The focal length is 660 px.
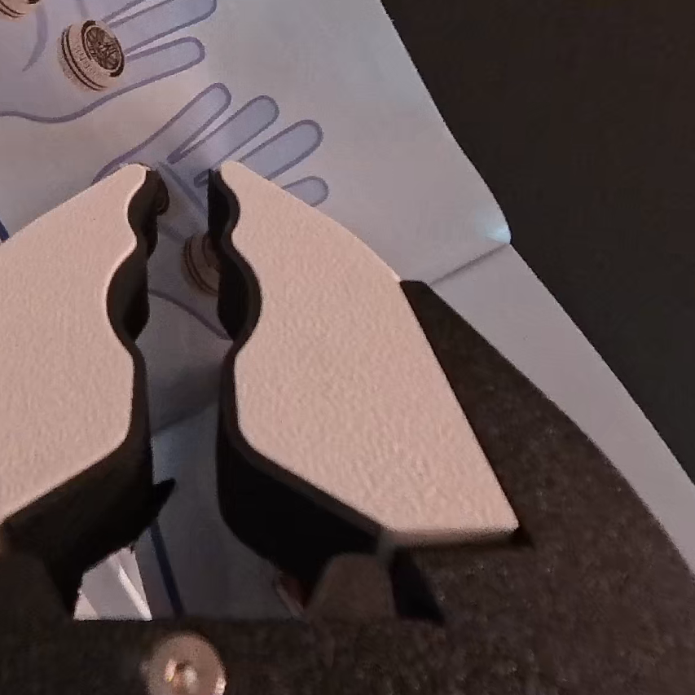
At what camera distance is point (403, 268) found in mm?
143

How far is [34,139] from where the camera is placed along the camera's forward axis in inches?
4.84

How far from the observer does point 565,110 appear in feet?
0.455

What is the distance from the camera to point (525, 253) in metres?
0.147

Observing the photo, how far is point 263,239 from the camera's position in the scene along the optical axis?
0.337ft

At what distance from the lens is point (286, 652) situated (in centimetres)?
5.7

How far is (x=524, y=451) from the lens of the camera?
0.267 feet
